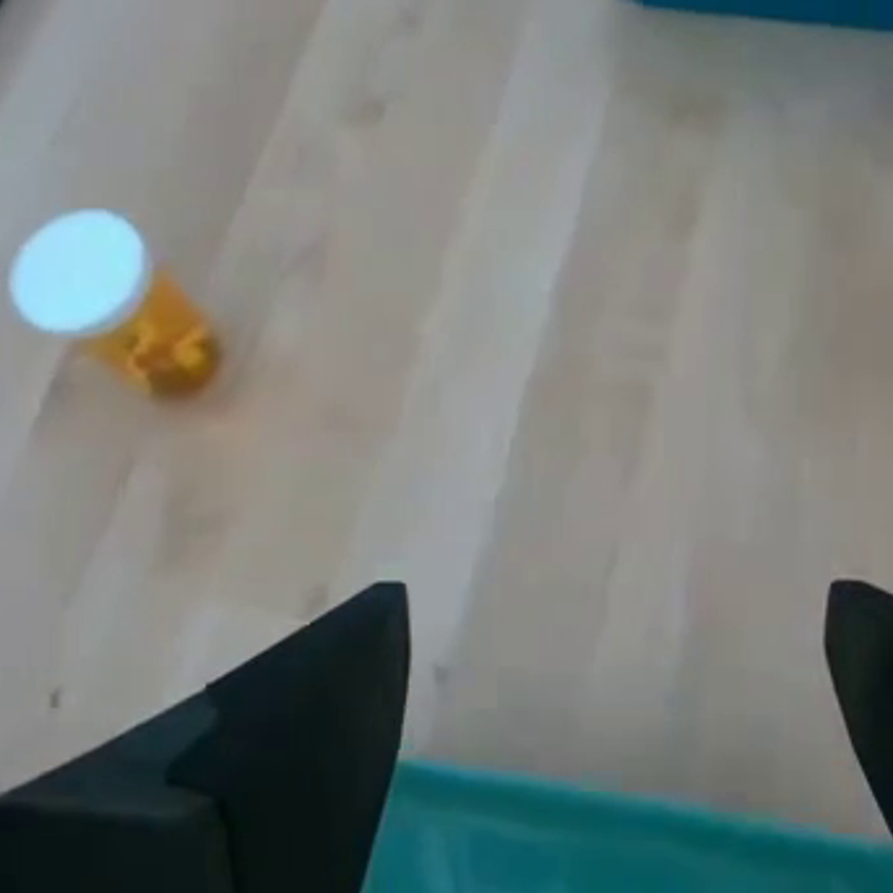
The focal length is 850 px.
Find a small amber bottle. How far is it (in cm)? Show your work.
Pixel: (97, 295)
Edge pixels: (91, 356), (150, 255)
Apparent size = √((150 - 91)² + (356 - 255)²) = 117 px
Physical size ≈ 4.0 cm
Distance = focal length · physical size / apparent size = 850 · 4.0 / 117 = 29.1 cm
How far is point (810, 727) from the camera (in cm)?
27.1
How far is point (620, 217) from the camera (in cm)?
33.8
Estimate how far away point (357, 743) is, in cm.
8.6
